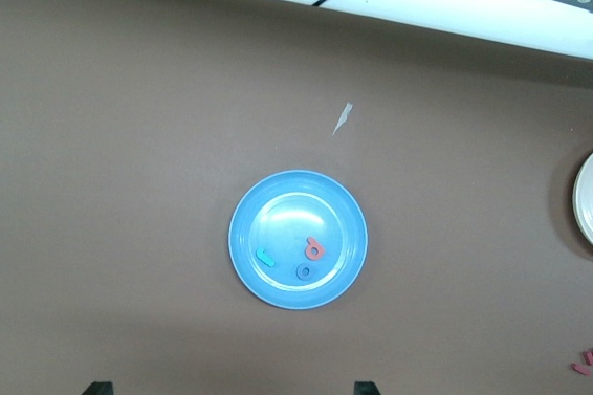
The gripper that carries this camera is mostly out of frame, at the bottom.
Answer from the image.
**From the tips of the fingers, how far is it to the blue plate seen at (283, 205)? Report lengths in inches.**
17.5

